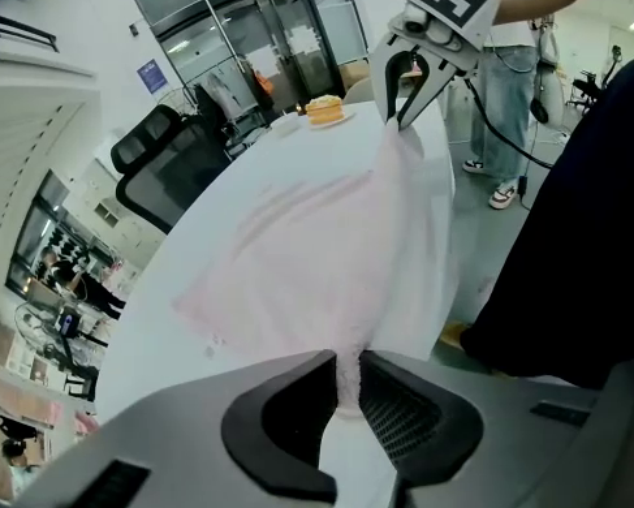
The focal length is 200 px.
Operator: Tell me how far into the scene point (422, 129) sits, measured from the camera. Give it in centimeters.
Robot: It's about 34.1 cm away.
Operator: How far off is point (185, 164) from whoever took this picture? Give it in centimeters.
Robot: It's about 77.0 cm away.
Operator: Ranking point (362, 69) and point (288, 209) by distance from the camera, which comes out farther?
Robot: Point (362, 69) is deeper.
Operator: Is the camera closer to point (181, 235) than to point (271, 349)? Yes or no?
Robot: No.
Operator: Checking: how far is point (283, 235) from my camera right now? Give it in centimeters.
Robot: It's about 29.5 cm away.
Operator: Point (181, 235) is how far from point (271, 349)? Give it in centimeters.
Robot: The distance is about 43.9 cm.
